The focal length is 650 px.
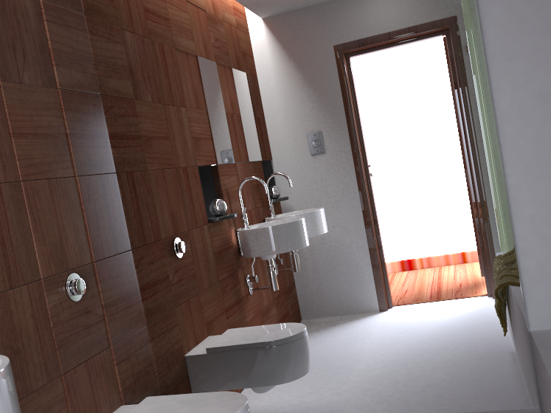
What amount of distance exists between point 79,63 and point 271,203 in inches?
35.7

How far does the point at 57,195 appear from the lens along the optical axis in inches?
87.1

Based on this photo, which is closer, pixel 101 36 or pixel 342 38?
pixel 342 38

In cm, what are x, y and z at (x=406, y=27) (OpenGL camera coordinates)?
(45, 61, -229)

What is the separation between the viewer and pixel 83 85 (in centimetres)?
249

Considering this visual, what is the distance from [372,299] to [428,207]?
390 mm

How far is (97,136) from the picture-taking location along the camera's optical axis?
2526 millimetres

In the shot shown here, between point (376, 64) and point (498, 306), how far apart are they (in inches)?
37.1

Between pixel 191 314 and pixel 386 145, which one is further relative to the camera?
pixel 191 314

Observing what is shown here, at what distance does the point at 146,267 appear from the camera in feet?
8.62

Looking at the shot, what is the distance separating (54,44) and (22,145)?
1.56 ft

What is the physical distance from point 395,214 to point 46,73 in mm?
1330

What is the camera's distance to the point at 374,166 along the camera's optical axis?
7.75 feet

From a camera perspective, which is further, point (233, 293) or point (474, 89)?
point (233, 293)

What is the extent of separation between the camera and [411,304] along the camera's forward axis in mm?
2373

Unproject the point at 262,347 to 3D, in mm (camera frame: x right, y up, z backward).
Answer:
(-49, -551, -2532)

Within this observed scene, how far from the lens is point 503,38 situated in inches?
88.3

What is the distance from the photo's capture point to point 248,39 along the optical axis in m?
2.44

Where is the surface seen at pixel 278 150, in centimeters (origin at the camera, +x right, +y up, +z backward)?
(1, 21, -245)

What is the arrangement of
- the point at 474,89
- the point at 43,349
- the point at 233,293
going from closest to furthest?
1. the point at 43,349
2. the point at 474,89
3. the point at 233,293

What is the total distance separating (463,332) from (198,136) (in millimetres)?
1214

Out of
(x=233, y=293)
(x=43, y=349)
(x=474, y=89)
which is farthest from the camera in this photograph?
(x=233, y=293)

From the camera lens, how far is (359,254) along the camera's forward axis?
240 centimetres
